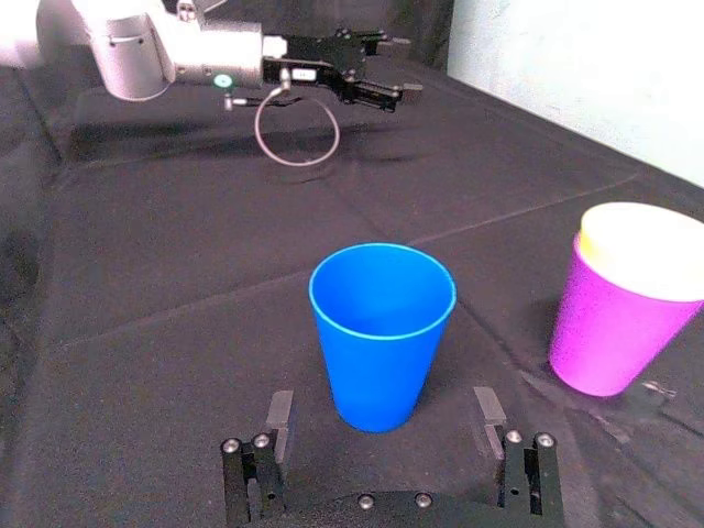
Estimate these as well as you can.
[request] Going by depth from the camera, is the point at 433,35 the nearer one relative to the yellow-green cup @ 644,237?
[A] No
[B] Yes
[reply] A
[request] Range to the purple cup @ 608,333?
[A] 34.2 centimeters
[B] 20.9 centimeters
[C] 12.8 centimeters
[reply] B
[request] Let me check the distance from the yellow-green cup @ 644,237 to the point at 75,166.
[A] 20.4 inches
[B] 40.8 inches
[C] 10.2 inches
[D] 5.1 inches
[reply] A
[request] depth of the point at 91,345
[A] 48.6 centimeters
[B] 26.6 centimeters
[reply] B
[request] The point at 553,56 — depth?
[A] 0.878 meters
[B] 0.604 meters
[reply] A
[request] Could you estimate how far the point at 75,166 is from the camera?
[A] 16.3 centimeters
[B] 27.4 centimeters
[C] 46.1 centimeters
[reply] C
